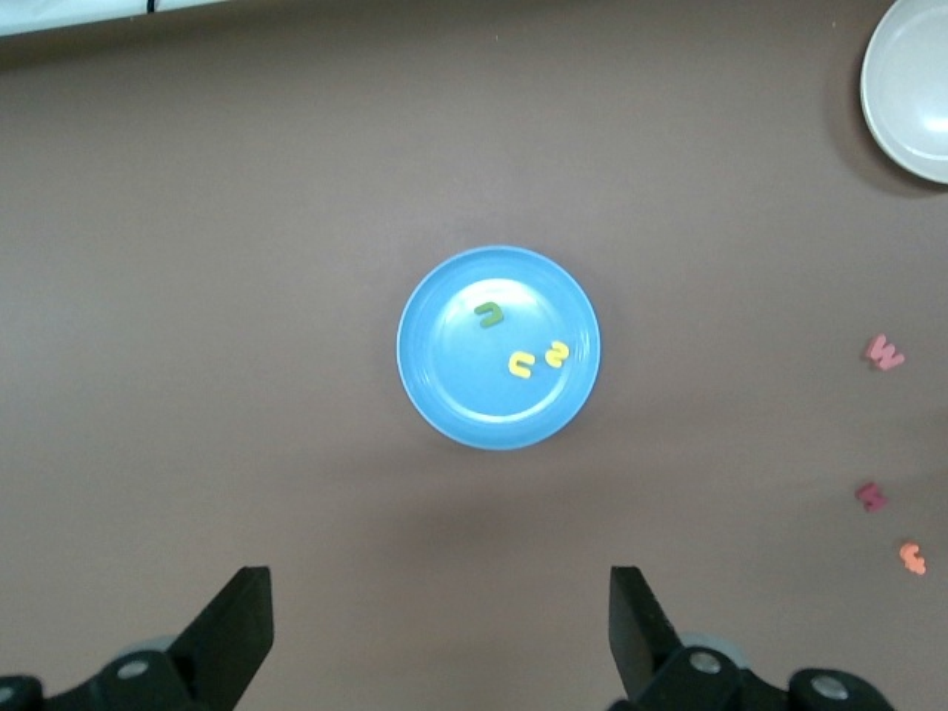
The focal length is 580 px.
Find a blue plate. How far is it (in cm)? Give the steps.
Location: (498, 329)
Endpoints: (426, 276), (569, 419)
Apparent span = √((569 − 426)² + (419 − 276)²) = 202 px
True span ≈ 19.6 cm
Depth = focal length × true span / apparent span = 580 × 19.6 / 202 = 56.3 cm
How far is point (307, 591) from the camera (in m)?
0.60
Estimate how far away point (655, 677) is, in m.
0.10
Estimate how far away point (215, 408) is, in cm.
58.9
